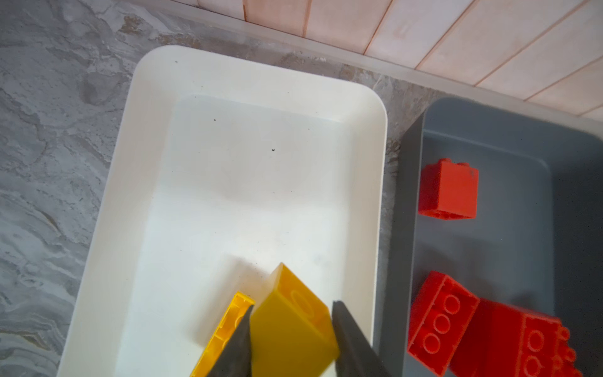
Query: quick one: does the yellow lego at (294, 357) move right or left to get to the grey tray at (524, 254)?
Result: right
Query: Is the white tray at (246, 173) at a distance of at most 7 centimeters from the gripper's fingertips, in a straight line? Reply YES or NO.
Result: NO
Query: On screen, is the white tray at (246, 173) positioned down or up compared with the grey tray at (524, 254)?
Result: up
